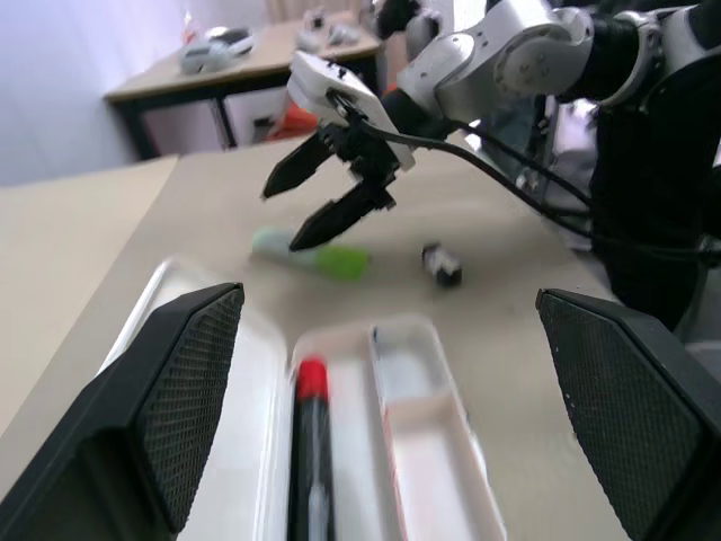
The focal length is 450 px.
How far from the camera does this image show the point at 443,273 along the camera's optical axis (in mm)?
296

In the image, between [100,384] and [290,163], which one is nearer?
[100,384]

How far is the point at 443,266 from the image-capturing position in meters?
0.295

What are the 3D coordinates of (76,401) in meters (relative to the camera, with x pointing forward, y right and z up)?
(0.061, -0.039, -0.018)

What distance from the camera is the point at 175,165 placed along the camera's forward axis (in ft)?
2.121

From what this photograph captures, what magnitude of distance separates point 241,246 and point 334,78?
18.0 cm

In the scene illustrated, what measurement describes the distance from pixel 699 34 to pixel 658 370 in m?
0.328

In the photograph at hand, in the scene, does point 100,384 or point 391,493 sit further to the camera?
point 391,493

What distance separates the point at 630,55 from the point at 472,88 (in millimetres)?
111

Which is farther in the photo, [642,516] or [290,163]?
[290,163]

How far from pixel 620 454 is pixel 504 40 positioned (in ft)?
0.904

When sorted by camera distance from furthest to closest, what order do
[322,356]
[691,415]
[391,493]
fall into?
[322,356] > [391,493] > [691,415]

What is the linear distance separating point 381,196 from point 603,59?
174 mm

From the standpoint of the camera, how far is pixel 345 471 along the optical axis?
8.08 inches

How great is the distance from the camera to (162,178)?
1.958 ft

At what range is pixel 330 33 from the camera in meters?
1.154

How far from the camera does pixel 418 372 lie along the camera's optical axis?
24.7cm

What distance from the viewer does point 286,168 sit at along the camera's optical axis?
0.349 meters

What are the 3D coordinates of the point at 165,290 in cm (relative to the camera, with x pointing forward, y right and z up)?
(20.7, -9.1, -0.8)

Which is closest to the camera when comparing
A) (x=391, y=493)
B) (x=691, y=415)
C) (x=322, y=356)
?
(x=691, y=415)

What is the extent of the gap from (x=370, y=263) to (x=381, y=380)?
11.8cm

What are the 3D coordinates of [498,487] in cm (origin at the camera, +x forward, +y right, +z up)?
(18.9, 6.0, -9.2)

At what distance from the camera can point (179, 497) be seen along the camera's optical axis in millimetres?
68
